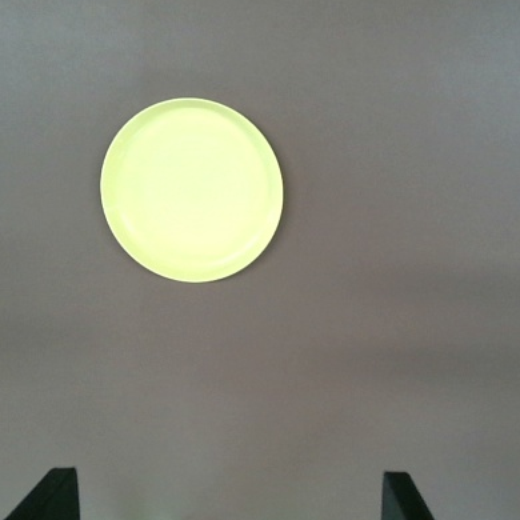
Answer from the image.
the yellow plate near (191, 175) left-right relation to gripper:
Left
the yellow plate axial distance ahead of gripper:
0.387m
hand-cam up/down offset from the gripper's centerline to the yellow plate:
Up by 0.141m
